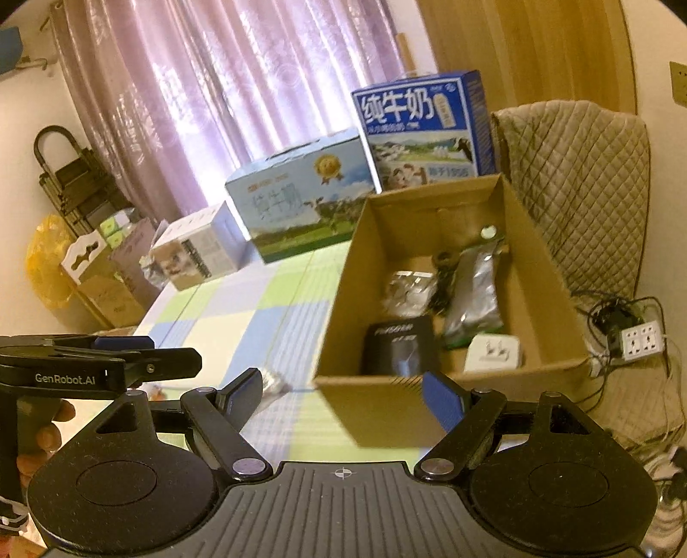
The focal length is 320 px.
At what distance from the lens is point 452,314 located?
38.9 cm

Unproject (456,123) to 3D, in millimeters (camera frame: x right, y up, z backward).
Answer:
(183, 280, -440)

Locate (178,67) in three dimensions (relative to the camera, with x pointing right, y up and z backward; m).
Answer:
(-0.807, 1.142, -1.135)

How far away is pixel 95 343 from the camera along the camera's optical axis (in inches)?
7.80

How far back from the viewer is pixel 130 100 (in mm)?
1245

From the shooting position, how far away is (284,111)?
4.333 feet

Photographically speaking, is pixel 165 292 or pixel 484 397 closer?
pixel 484 397

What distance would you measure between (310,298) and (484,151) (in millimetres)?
399

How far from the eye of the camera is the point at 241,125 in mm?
1361

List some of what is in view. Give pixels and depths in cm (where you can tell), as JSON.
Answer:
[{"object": "power strip", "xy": [640, 339]}, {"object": "quilted chair", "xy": [580, 185], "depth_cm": 52.5}, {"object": "white adapter", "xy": [494, 352], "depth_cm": 31.9}, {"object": "silver foil pouch", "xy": [472, 296], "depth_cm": 37.1}, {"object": "open cardboard box", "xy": [541, 275], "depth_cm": 29.7}, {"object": "small silver packet", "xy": [271, 382], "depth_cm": 41.0}]

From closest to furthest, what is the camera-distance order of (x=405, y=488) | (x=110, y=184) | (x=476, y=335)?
(x=405, y=488)
(x=476, y=335)
(x=110, y=184)

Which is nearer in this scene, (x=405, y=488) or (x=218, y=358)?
(x=405, y=488)

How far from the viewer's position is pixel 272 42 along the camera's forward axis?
1094mm

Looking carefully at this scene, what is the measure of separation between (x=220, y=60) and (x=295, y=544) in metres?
1.69

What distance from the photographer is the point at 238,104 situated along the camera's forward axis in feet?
4.22

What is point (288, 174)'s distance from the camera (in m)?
0.56

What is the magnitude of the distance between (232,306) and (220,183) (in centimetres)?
124.0
